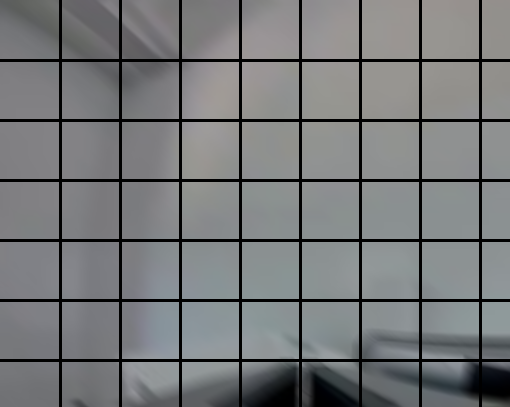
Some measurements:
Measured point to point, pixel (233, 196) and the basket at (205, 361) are 22.3in apart.
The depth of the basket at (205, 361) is 17.4in.
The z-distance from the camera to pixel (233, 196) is 35.3in.
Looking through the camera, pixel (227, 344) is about 19.4in away.
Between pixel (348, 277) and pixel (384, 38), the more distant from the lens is pixel (384, 38).
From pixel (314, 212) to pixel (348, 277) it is 9.0in.
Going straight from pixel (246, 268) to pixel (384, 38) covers 38.8in.
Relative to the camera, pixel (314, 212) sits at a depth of 29.6in.
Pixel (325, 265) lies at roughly 27.5in from the camera.
